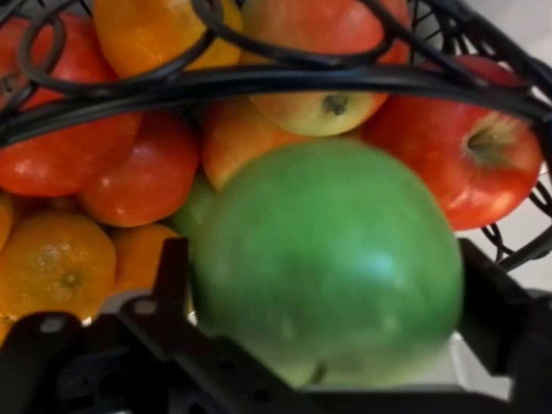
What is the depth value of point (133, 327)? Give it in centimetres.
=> around 10.9 centimetres
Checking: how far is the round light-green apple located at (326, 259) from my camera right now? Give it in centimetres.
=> around 13.3 centimetres
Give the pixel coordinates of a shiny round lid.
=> I can't tell, because I don't see any shiny round lid.
